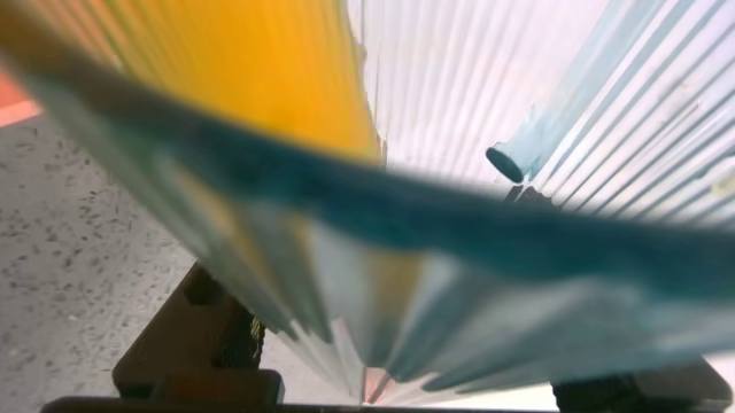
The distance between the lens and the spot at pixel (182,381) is 0.061 metres.
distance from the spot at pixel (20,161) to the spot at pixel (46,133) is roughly 0.013 metres
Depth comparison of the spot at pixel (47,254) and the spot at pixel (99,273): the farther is the spot at pixel (99,273).
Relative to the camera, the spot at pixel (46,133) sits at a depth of 0.137 metres.
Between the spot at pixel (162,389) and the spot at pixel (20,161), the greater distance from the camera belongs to the spot at pixel (20,161).
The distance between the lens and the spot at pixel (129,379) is 0.062 metres.
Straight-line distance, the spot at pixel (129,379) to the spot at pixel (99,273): 0.136 metres.
